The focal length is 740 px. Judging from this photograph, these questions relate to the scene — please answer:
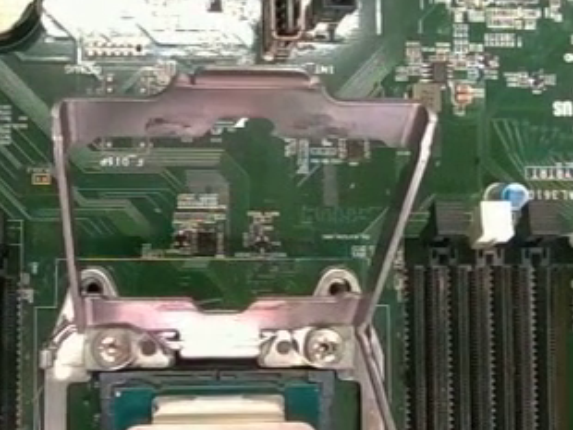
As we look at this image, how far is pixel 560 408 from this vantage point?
6.79 inches

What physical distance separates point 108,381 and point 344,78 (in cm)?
8.7

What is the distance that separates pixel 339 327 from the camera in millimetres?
167

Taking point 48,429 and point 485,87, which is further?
point 485,87

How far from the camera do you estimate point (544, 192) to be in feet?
0.597

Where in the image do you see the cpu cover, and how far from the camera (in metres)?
(239,117), 0.170 metres

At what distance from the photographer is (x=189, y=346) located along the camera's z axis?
0.518ft

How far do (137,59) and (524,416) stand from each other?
119 mm

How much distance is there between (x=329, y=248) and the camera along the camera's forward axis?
0.171 m

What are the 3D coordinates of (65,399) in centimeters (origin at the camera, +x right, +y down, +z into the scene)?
(-4.8, 4.0, 15.5)

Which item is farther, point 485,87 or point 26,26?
point 485,87

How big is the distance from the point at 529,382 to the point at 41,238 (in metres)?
0.115

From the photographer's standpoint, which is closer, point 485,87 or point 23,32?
point 23,32

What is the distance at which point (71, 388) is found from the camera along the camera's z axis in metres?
0.156

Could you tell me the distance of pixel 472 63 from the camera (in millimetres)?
181

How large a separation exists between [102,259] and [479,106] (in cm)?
9.5

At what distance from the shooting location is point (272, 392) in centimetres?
16.0

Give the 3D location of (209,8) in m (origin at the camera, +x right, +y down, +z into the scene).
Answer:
(-0.018, -0.048, 0.170)
